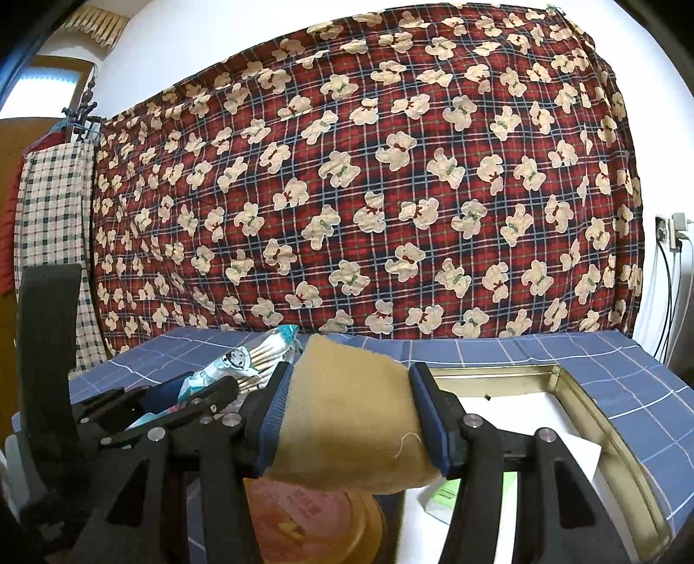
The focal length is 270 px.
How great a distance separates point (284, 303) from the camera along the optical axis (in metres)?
0.547

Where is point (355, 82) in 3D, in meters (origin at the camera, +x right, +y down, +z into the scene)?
(0.011, -0.445, 0.414)

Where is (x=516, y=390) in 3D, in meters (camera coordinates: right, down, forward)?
(0.208, 0.115, 0.273)

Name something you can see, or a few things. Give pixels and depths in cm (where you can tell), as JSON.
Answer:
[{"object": "tan sponge", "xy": [347, 417], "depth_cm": 7.7}, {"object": "gold-rimmed tin", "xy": [601, 429]}]

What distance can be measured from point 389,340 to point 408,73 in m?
0.559

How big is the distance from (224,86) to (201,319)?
61.6 centimetres

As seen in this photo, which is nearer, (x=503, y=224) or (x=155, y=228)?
(x=503, y=224)

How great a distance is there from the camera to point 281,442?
0.071 metres

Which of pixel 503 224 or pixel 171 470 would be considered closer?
pixel 171 470

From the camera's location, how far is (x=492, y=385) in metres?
0.281

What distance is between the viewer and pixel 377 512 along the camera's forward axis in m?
0.128

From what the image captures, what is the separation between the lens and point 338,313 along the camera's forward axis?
1.756 feet

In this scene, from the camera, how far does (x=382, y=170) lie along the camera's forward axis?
43.5 centimetres

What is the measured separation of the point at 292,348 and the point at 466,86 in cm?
53.9

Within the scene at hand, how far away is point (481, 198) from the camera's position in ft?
1.391

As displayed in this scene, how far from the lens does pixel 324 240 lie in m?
0.491

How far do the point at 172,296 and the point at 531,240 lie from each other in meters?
0.900

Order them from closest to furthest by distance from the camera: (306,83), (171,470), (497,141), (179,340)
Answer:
(171,470) → (497,141) → (306,83) → (179,340)
